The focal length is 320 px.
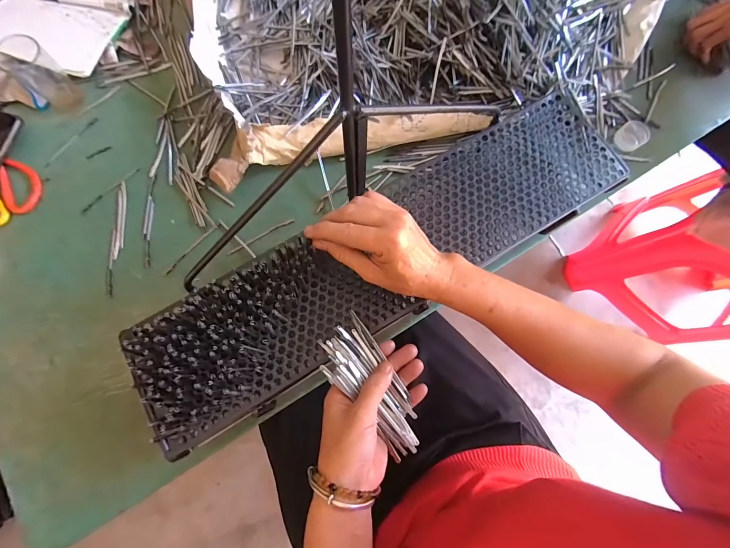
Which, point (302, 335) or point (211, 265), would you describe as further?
point (211, 265)

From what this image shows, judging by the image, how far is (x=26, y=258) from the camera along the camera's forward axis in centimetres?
44.8

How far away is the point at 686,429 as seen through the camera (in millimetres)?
219

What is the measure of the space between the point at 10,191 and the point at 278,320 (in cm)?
47.1

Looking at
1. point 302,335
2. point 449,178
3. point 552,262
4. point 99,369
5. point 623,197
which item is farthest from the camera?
point 623,197

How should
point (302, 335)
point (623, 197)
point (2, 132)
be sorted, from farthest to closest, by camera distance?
point (623, 197)
point (2, 132)
point (302, 335)

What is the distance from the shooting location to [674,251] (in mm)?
755

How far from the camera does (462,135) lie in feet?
1.610

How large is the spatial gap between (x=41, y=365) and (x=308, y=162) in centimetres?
43.9

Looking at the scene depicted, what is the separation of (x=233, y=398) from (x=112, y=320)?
0.241 m

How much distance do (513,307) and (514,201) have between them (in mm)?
149

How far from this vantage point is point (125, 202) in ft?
1.542

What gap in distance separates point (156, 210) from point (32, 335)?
0.220 m

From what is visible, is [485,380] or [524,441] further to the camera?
[485,380]

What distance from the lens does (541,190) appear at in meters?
0.382

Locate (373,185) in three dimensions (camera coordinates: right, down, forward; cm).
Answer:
(1.3, -13.2, 47.9)

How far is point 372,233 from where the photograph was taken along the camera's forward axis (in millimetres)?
263

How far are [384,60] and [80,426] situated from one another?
656 mm

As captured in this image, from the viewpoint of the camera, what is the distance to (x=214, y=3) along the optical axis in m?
0.548

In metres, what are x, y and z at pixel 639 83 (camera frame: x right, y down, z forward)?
(0.448, -0.310, 0.524)

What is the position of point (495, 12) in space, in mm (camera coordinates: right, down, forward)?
(184, -365, 450)

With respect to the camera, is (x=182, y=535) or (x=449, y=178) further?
(x=182, y=535)

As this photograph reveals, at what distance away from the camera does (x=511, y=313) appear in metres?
0.294
